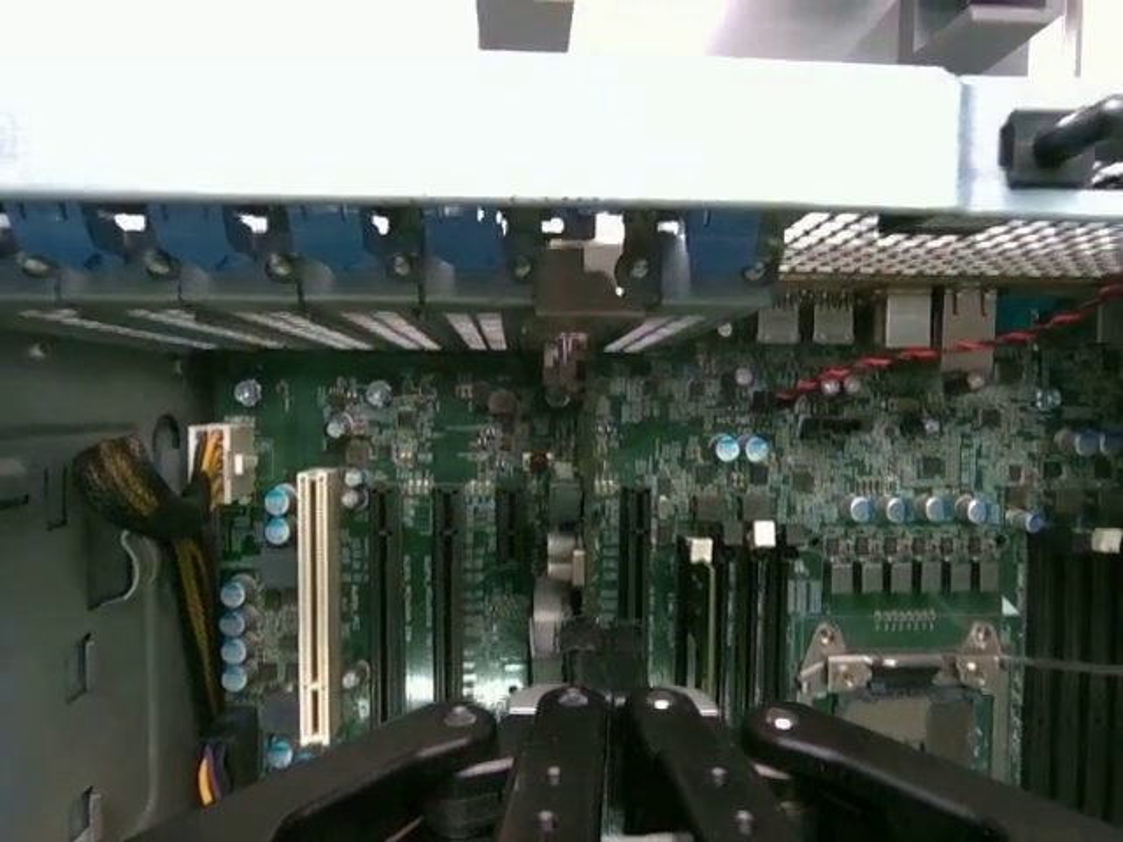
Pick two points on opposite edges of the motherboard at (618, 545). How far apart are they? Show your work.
Real size: about 27.4 cm
Endpoints: (222, 539), (1026, 553)
Apparent size = sqrt((1026 - 222)^2 + (553 - 539)^2) = 804 px
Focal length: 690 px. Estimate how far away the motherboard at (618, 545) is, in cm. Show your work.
Distance from the camera = focal length * real size / apparent size = 690 * 27.4 / 804 = 23.5 cm
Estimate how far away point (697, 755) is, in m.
0.088
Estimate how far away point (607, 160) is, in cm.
7.8
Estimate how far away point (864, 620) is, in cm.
23.6
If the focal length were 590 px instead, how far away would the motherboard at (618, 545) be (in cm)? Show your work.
Distance from the camera = focal length * real size / apparent size = 590 * 27.4 / 804 = 20.1 cm
